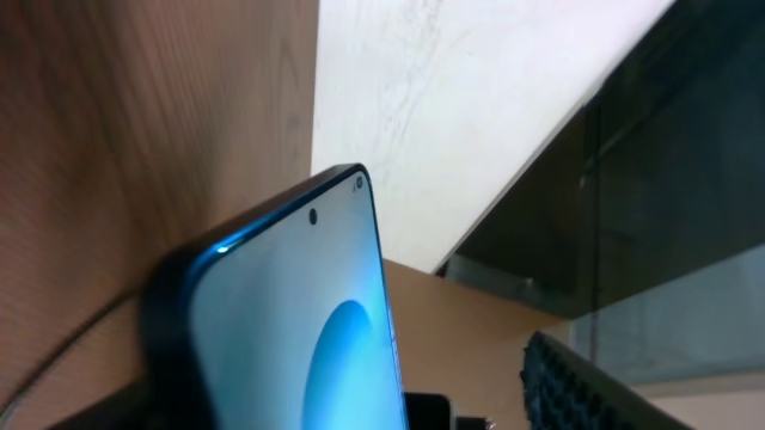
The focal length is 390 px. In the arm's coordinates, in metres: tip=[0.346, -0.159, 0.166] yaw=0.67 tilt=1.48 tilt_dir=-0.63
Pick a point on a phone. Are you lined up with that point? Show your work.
Phone: pixel (269, 339)
Going straight down, the gripper lands at: (350, 342)
Error right in the image ≈ 0.011 m, ignoring height (the point only appears left of the landing spot because of the viewpoint)
Error up in the image ≈ 0.028 m
Image right, in the arm's axes = (cos(yaw), sin(yaw)) = (cos(0.67), sin(0.67)) = (0.784, 0.621)
Image up, in the arm's axes = (-sin(yaw), cos(yaw)) = (-0.621, 0.784)
Move = error right × image right + error up × image up = 0.011 × (0.784, 0.621) + 0.028 × (-0.621, 0.784) = (-0.009, 0.029) m
Goal = tip + move = (0.346, -0.159) + (-0.009, 0.029) = (0.337, -0.130) m
Distance to move = √((-0.009)² + 0.029²) = 0.030 m
Lined up (within 0.02 m)? 0.030 ≥ 0.02, so no
